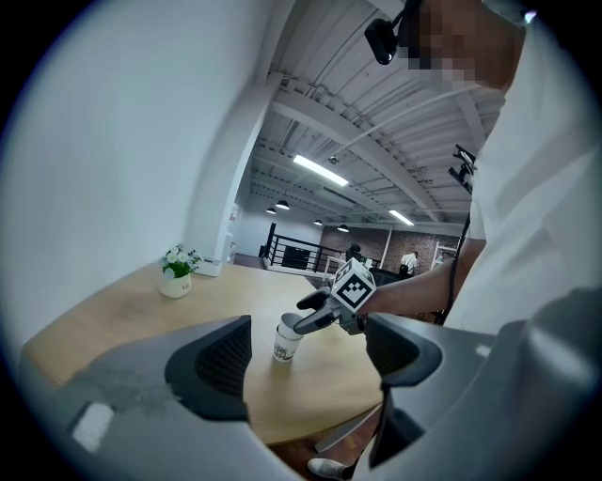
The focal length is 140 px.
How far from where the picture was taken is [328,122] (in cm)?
156.2

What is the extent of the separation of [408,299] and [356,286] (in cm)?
13.0

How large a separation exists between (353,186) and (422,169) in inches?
78.36

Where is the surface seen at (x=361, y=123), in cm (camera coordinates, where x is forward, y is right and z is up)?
(166.2, 88.2, 176.7)

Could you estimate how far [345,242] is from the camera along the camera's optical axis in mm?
5019

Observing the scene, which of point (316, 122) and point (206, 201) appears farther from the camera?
point (316, 122)

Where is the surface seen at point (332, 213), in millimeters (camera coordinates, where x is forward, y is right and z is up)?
(5090, 1106, 1033)

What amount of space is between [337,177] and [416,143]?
1462 millimetres

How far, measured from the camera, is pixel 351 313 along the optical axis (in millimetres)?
262

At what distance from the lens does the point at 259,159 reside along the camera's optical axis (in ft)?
10.70

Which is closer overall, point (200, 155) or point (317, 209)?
point (200, 155)

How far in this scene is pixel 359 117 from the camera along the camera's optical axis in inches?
61.84

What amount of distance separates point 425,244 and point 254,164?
5.71m

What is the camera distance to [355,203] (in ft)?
15.35

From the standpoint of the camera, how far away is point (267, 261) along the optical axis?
388.9 centimetres

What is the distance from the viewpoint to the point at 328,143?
2364 mm

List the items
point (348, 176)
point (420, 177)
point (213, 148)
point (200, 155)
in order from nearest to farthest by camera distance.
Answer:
point (200, 155) < point (213, 148) < point (420, 177) < point (348, 176)

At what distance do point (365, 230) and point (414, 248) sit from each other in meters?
1.89

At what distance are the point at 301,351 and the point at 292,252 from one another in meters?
3.82

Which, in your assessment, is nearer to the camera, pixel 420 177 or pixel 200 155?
pixel 200 155

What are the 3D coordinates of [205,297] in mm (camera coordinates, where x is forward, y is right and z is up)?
(477, -382, -220)

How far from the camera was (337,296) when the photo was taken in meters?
0.26

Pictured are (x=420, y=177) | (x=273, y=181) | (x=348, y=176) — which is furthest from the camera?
(x=273, y=181)
